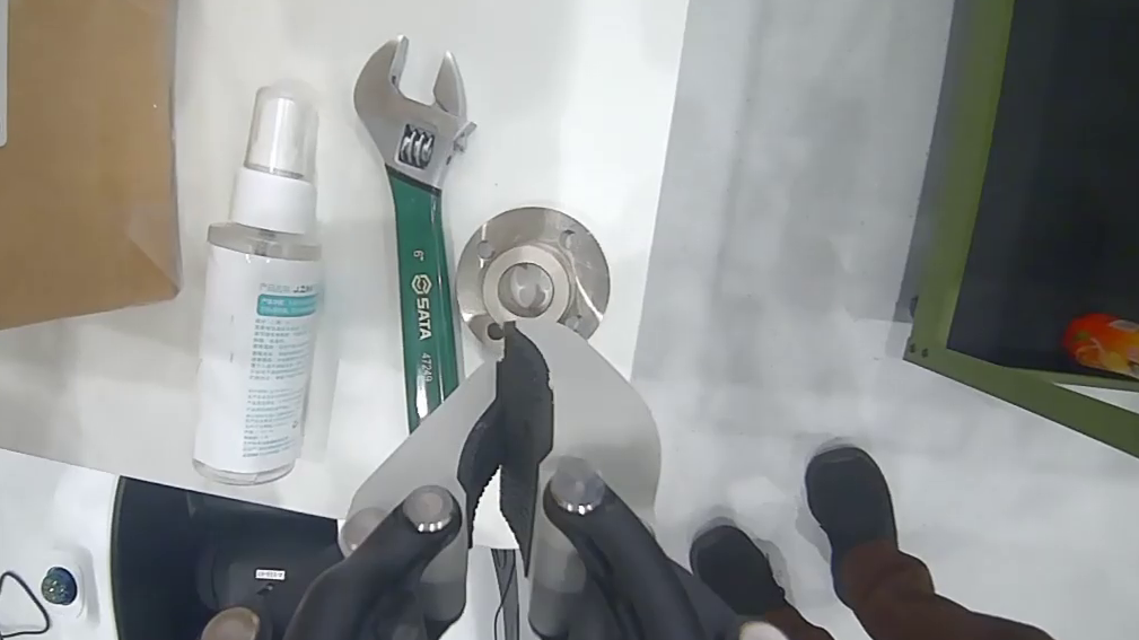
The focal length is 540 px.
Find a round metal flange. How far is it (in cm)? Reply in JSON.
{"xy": [531, 286], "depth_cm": 18.5}
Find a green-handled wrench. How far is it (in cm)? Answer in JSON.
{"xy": [420, 240], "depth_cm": 19.9}
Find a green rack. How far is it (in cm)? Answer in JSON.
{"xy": [984, 130], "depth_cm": 55.6}
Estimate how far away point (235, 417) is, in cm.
19.5
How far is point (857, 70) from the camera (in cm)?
67.0
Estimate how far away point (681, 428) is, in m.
0.833
